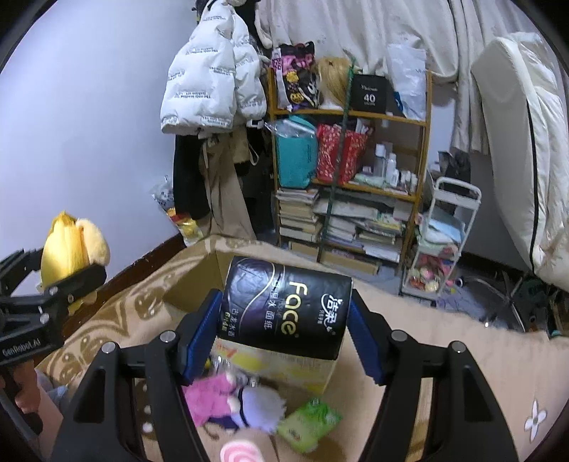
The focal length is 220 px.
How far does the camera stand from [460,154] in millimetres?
549

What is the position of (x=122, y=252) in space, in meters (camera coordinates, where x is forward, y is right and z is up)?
(0.998, -0.914, -0.092)

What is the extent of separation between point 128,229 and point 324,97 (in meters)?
1.21

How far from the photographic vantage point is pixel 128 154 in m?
0.88

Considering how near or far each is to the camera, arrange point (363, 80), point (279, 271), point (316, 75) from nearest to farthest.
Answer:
1. point (279, 271)
2. point (363, 80)
3. point (316, 75)

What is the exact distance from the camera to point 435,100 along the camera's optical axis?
0.73 meters

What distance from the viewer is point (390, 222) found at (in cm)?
94.5

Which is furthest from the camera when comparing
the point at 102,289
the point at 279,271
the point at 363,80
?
the point at 102,289

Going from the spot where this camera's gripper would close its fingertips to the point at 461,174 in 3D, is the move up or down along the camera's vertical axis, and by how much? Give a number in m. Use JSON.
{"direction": "up", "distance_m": 0.244}

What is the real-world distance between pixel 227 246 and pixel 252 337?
1.717ft

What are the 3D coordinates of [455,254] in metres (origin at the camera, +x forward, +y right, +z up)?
(0.638, 0.646, -0.069)

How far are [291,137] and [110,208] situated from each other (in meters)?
0.97

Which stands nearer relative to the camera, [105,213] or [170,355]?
[170,355]

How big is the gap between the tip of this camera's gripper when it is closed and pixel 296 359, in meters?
0.12

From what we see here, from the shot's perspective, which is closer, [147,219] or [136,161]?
[136,161]

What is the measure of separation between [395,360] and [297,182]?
97.2 centimetres

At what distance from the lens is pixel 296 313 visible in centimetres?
9.8

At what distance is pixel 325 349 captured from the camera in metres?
0.09

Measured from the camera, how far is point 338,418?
0.656ft

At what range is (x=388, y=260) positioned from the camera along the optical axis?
98.5 cm

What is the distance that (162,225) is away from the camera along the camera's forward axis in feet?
3.92

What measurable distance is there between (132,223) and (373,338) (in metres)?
1.29

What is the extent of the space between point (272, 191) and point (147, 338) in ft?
3.17

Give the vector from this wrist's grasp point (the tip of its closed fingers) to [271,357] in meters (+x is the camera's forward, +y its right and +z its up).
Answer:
(0.096, -0.015, -0.104)

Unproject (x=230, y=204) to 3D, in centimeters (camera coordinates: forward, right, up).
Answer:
(113.3, -28.1, 16.4)

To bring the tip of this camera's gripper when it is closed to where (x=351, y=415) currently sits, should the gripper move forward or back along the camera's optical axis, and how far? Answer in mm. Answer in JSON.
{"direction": "forward", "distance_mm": 89}
